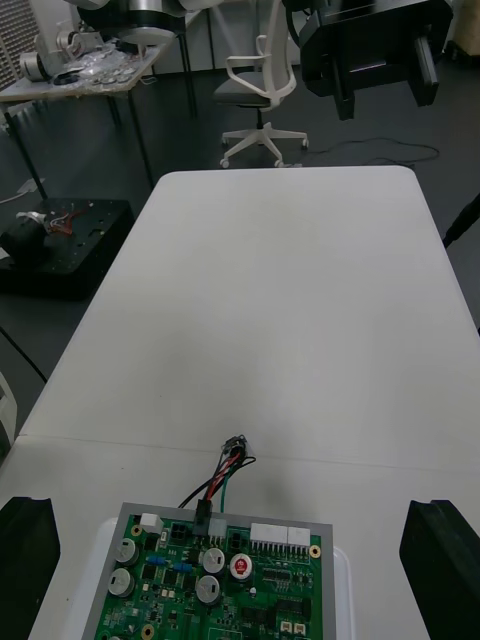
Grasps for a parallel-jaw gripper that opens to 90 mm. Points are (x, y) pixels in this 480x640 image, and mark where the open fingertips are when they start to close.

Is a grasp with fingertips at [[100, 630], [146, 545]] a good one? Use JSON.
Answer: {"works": false, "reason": "blocked"}

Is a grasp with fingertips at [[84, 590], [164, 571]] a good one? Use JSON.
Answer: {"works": true}

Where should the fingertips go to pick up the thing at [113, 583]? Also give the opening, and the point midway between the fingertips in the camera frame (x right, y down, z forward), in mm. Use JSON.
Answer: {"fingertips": [[87, 609], [161, 562]], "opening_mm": 65, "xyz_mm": [-90, 217, 318]}

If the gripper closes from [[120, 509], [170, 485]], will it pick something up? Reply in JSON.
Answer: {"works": false, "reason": "misses"}

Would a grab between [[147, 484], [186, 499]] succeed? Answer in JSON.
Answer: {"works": false, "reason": "misses"}

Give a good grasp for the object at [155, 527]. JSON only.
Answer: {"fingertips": [[150, 545], [157, 506]]}

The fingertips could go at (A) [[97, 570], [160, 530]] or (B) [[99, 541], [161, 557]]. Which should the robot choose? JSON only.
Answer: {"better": "B", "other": "blocked"}

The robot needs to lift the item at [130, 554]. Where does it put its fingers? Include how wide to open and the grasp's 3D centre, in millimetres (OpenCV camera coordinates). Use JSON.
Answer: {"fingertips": [[94, 555], [163, 551]], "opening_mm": 61, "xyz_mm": [-90, 199, 334]}

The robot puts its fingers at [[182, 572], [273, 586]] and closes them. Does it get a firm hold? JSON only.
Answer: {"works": true}

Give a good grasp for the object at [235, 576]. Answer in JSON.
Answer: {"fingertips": [[219, 540], [224, 618]]}

